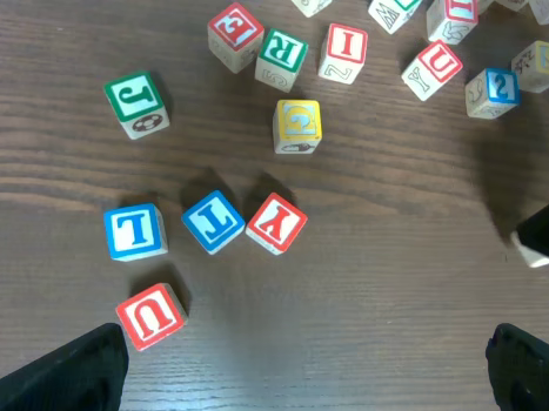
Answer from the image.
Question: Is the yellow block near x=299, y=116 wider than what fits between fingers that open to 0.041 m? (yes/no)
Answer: No.

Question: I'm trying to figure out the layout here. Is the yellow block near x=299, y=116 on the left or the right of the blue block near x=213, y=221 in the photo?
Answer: Right.

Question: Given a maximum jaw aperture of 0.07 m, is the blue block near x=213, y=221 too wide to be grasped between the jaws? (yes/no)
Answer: No.

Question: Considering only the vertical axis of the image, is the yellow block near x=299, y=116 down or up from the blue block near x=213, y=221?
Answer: Up.

